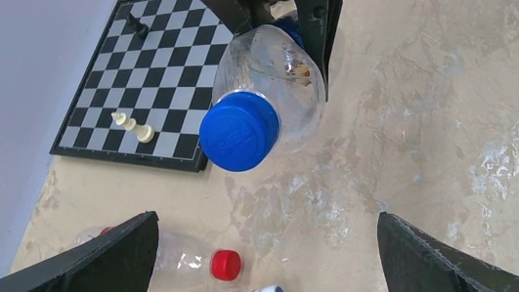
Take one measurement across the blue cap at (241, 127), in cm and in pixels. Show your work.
Real size ≈ 3.7 cm
Opposite edges: (212, 162), (266, 100)
Size in pixels = √((266 - 212)² + (162 - 100)²) = 82 px
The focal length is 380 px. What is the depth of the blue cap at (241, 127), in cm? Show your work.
Depth = focal length · real size / size in pixels = 380 · 3.7 / 82 = 17.1 cm
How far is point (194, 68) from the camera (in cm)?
54.7
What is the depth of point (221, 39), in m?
0.548
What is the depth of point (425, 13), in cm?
45.2
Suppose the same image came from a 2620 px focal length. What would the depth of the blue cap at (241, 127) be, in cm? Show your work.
Depth = focal length · real size / size in pixels = 2620 · 3.7 / 82 = 118.2 cm
